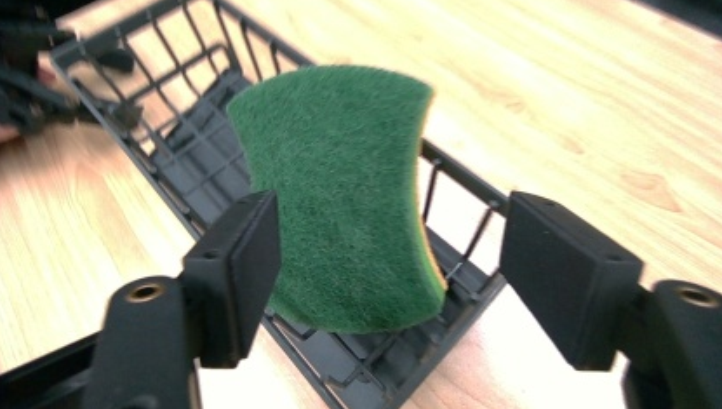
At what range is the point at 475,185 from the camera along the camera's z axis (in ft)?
0.46

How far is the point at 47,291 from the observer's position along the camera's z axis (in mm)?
239

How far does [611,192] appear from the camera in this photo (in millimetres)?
249

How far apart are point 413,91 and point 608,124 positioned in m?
0.22

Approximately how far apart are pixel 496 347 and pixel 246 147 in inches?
6.55

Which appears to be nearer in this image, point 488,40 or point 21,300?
point 21,300

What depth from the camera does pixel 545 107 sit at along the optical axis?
288 mm

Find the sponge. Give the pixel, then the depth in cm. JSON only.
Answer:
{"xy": [340, 195], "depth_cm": 13.5}

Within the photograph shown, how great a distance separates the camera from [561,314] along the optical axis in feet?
0.25

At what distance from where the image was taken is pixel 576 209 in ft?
0.80

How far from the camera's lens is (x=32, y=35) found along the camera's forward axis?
0.885ft

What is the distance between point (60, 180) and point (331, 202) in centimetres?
26.1

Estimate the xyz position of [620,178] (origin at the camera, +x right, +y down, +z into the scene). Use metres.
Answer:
(0.174, -0.018, 0.253)

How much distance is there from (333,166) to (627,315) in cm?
9.4

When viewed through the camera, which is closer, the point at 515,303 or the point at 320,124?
the point at 320,124

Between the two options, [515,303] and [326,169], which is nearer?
[326,169]

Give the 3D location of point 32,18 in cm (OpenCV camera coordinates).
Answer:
(-24.6, -13.9, 28.0)

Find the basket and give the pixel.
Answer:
[164,100]

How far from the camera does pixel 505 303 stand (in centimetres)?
21.7
